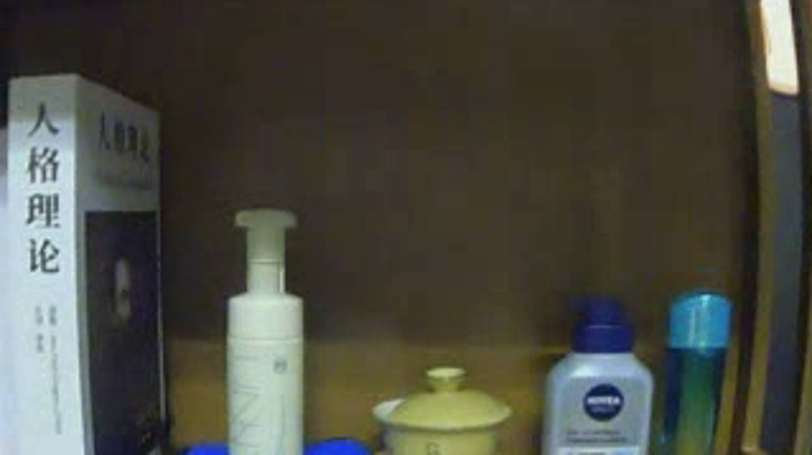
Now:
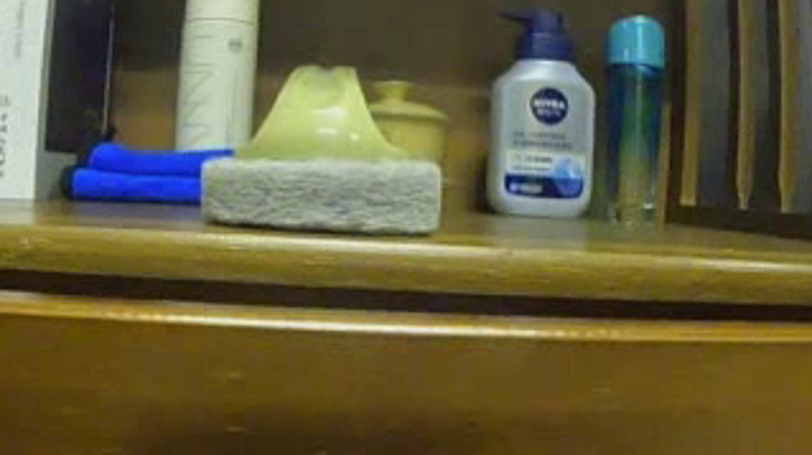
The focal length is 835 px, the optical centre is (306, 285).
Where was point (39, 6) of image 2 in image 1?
[72, 375]
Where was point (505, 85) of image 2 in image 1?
[558, 380]
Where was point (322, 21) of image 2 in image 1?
[376, 277]
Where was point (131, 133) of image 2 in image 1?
[188, 421]
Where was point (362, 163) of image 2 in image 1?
out of view
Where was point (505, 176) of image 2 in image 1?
out of view
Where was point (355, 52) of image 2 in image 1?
[411, 308]
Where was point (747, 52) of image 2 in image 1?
out of view
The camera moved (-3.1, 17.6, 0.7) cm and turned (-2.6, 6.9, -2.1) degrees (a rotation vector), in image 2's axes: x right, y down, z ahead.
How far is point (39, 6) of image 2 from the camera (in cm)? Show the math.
Same point in image 1: (72, 375)
Lens distortion: too large to triangulate
Depth ≈ 35.3 cm
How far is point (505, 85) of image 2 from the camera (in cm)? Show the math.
Same point in image 1: (558, 380)
Lens distortion: too large to triangulate
Depth ≈ 46.9 cm
